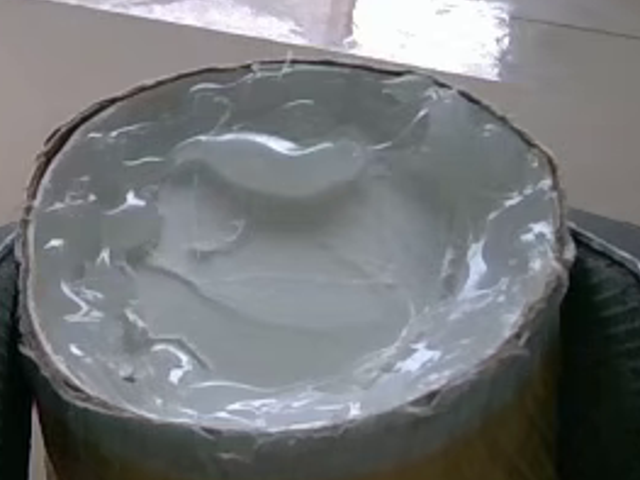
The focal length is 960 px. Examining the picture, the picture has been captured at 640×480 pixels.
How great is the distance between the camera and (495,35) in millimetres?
273

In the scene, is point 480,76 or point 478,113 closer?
point 478,113

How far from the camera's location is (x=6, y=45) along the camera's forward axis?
26.7 centimetres

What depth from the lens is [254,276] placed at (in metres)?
0.091

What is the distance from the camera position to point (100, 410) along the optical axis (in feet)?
0.253

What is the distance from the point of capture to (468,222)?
0.308 feet

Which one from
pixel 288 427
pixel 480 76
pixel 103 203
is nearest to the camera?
pixel 288 427

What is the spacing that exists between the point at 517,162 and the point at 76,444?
0.049 metres

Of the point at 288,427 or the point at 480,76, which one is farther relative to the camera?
the point at 480,76

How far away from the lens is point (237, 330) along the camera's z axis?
8.6 centimetres

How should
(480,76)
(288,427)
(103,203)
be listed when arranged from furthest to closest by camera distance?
(480,76) > (103,203) > (288,427)

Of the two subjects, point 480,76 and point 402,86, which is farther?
point 480,76

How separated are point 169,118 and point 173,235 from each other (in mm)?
17

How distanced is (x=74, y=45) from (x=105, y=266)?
19.1cm

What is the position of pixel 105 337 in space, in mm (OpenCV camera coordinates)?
(-19, 8, 84)

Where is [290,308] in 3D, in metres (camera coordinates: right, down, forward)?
(-0.003, 0.006, 0.088)

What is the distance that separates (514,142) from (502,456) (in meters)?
0.031

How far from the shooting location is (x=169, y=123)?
0.105m

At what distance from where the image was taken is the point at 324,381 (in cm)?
8.0

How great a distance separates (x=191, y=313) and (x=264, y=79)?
3.4cm

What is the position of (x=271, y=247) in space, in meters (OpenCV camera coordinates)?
(-0.005, 0.001, 0.095)

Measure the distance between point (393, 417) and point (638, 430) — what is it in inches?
0.74

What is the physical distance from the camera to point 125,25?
0.904 ft
